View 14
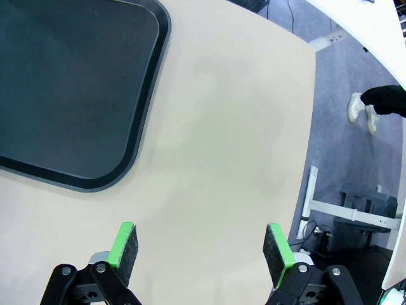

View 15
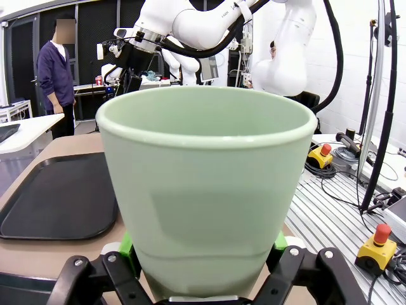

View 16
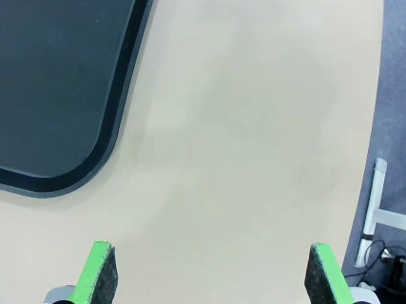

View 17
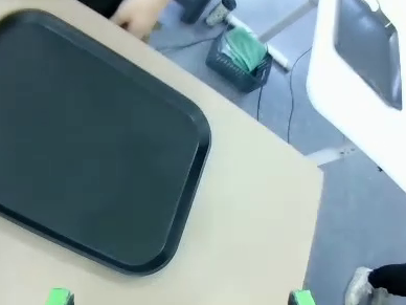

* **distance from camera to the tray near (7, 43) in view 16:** 9.4 inches
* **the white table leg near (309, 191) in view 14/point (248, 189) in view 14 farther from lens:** the white table leg near (309, 191) in view 14
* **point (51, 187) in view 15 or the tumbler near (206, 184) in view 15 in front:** the tumbler near (206, 184) in view 15
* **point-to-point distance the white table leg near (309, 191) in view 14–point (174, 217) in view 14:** 49.4 inches
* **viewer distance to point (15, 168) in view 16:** 9.7 inches
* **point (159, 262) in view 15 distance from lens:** 3.2 inches
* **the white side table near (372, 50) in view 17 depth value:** 37.2 inches
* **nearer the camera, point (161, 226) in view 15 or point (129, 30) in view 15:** point (161, 226) in view 15
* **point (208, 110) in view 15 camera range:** 4.9 inches
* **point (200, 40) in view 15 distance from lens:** 19.2 inches
